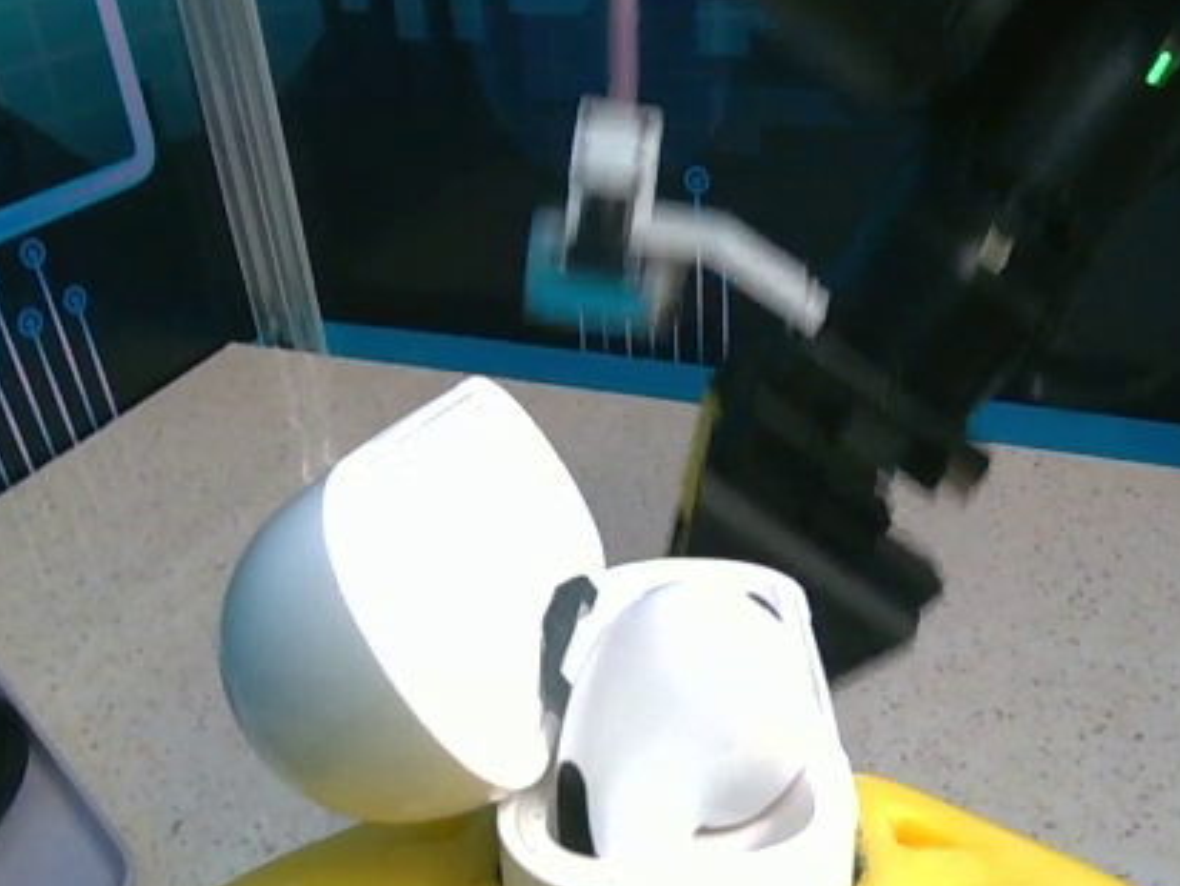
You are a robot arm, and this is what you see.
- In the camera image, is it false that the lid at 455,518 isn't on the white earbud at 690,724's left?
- Yes
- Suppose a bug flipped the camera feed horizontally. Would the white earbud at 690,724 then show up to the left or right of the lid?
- Left
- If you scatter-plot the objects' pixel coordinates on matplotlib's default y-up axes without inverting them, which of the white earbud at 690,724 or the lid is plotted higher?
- The white earbud
